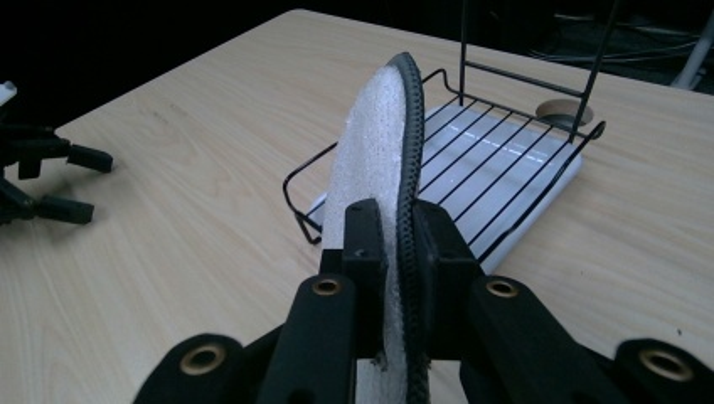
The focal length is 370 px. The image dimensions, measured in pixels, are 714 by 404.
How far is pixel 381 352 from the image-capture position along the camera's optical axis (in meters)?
0.085

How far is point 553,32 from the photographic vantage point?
5.179ft

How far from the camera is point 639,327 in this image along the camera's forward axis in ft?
0.681

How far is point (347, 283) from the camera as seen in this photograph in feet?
0.231

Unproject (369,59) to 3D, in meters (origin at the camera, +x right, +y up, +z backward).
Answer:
(0.018, 0.189, -0.486)

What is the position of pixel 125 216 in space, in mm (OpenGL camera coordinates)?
(-230, -15, -362)

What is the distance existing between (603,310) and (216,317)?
0.837 feet

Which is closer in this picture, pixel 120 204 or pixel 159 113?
pixel 120 204

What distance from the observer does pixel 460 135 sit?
0.329m

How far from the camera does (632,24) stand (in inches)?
57.83

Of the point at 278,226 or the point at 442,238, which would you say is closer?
the point at 442,238

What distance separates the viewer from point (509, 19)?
1250 millimetres

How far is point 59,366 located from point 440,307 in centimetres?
31.3

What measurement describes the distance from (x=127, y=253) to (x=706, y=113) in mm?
517

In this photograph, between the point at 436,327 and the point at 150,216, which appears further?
the point at 150,216

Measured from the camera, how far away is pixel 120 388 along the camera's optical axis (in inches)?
9.53

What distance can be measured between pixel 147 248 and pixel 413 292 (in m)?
0.313

